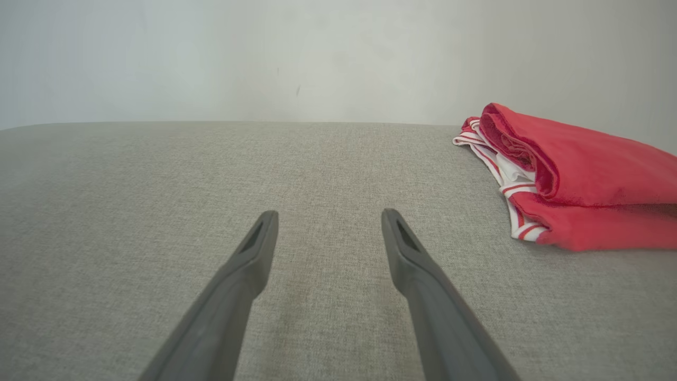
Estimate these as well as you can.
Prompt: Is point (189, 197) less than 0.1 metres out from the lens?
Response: No

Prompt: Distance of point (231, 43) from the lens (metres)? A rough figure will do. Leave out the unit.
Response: 0.44

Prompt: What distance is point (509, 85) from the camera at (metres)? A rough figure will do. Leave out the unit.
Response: 0.43

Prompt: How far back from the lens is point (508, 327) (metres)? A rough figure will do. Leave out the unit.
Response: 0.13

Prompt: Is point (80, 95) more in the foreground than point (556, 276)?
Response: No

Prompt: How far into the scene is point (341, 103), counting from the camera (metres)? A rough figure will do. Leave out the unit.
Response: 0.48

